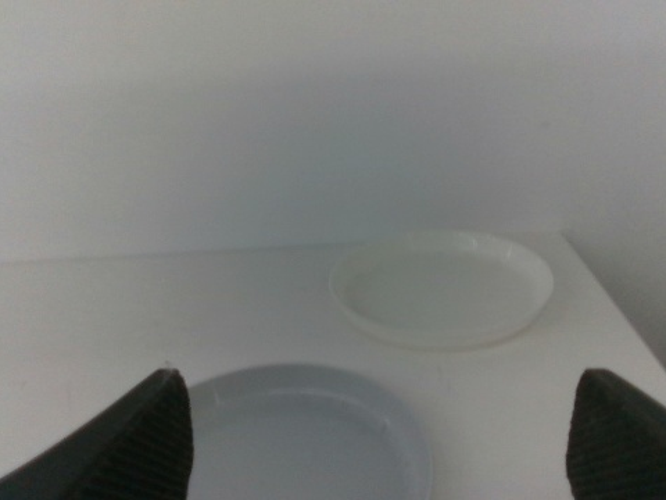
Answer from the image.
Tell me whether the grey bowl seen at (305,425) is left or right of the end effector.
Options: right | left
left
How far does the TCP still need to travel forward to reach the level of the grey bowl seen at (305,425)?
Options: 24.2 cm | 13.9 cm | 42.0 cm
24.2 cm
